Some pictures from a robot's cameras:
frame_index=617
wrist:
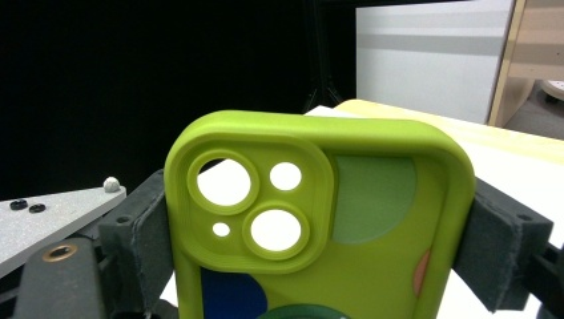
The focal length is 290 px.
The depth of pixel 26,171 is 0.82 metres.
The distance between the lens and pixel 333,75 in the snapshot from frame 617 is 1.55 metres.
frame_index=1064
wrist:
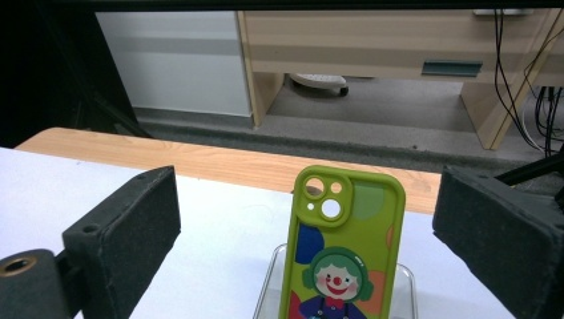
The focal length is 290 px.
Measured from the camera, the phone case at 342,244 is 0.20 metres away.
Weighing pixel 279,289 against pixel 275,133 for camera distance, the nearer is pixel 279,289.
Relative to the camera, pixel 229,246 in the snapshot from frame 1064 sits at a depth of 0.31 metres.
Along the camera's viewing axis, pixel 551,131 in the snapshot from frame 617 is 1.36 metres out.
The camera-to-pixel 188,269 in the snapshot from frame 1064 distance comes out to 0.30 metres.
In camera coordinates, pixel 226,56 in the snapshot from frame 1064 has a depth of 1.41 metres.
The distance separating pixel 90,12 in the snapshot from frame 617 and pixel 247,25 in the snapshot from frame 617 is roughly 0.58 metres.
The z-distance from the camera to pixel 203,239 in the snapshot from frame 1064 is 0.32 metres.
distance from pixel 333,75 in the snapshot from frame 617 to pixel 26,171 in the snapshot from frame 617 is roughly 1.34 metres
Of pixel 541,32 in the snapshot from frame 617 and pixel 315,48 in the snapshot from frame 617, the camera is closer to pixel 541,32 in the snapshot from frame 617.
